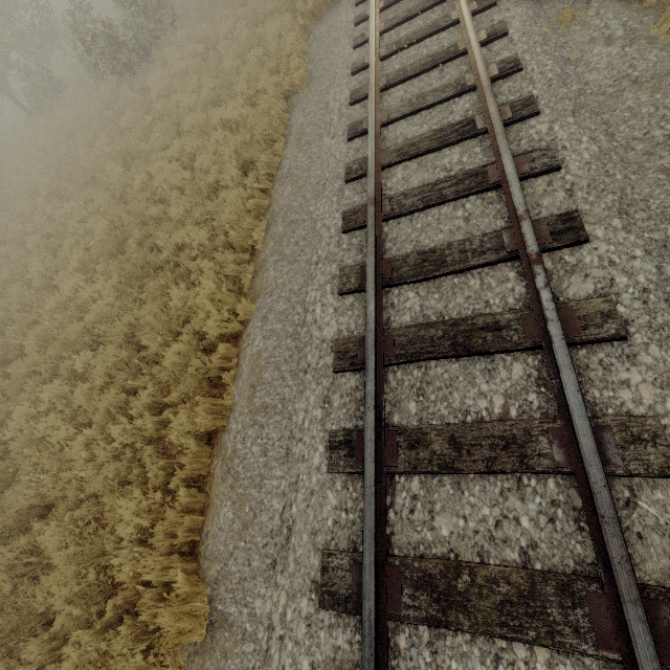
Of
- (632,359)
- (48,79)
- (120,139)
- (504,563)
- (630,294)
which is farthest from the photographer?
(48,79)

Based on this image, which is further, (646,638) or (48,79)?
(48,79)

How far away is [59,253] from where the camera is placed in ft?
31.8

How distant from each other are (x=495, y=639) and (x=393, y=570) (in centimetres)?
73

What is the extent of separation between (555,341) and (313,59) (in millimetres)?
8606

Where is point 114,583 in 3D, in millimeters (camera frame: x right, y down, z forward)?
(-2916, 3291, 4434)

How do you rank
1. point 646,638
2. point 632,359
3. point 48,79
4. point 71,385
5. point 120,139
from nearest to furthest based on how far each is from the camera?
1. point 646,638
2. point 632,359
3. point 71,385
4. point 120,139
5. point 48,79

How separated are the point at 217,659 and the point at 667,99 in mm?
7039

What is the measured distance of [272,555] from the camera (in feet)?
10.4

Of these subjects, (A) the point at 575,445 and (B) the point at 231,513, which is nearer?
(A) the point at 575,445

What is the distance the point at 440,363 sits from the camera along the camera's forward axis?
124 inches

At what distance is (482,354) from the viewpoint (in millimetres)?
2994

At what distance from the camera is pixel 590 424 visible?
7.50 ft

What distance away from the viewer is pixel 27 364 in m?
7.46

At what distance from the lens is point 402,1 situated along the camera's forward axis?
268 inches

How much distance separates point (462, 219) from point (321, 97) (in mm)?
4900

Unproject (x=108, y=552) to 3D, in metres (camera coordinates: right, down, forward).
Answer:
(-2.96, 2.83, 4.37)

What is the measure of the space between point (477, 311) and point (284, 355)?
2.29 m

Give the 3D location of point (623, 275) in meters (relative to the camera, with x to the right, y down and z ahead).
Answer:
(2.42, -0.50, 2.81)

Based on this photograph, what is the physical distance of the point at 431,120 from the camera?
15.6 feet

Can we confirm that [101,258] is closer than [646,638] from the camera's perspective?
No

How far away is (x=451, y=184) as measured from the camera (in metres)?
3.99

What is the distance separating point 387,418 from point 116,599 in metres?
3.80
